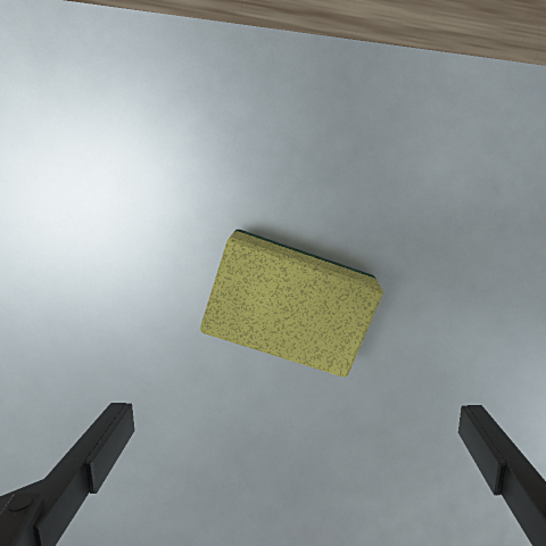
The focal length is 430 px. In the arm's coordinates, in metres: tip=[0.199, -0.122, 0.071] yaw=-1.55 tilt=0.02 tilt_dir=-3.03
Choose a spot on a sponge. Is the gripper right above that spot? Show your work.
Sponge: pixel (290, 304)
Going straight down, the gripper lands at: (298, 303)
Error right in the picture ≈ -0.004 m
Error up in the picture ≈ -0.001 m
Picture right, in the arm's axes = (cos(yaw), sin(yaw)) = (cos(-1.55), sin(-1.55)) = (0.021, -1.000)
Picture up, in the arm's axes = (-sin(yaw), cos(yaw)) = (1.000, 0.021)
Move = error right * picture right + error up * picture up = -0.004 * (0.021, -1.000) + (-0.001) * (1.000, 0.021) = (-0.001, 0.004) m
Target = tip + move = (0.199, -0.122) + (-0.001, 0.004) = (0.198, -0.118) m
Length of the move = sqrt((-0.001)^2 + 0.004^2) = 0.004 m
Lined up (within 0.02 m)? 0.004 < 0.02, so yes
